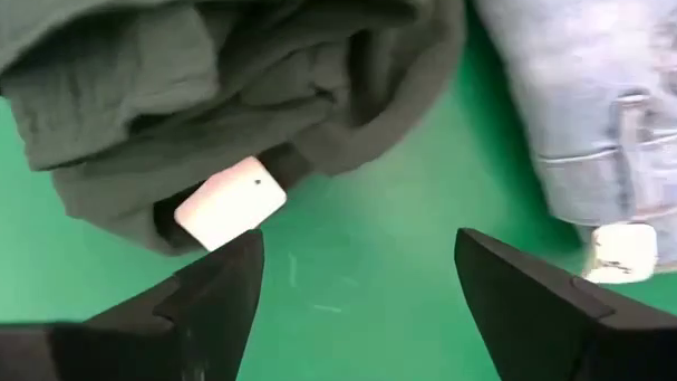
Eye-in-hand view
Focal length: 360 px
Input: Give the along-axis distance from the fingertip plane to the white tag near (x=624, y=247).
A. 0.075 meters
B. 0.128 meters
Output: A. 0.075 meters
Input: Question for the scene: gripper goes 0.07 meters ahead in its facing direction — is the cloth near (x=591, y=39) still beyond it?
A. No
B. Yes
Output: B. Yes
Input: Tell me the sideways offset of the white tag near (x=624, y=247) relative to the end effector.
A. 0.146 meters left
B. 0.146 meters right
Output: B. 0.146 meters right
Input: Distance and direction, both horizontal and vertical, from the gripper's aim to the cloth near (x=591, y=39)?
A. 0.119 meters right; 0.061 meters down
B. 0.119 meters left; 0.061 meters up
C. 0.119 meters left; 0.061 meters down
D. 0.119 meters right; 0.061 meters up
Output: D. 0.119 meters right; 0.061 meters up
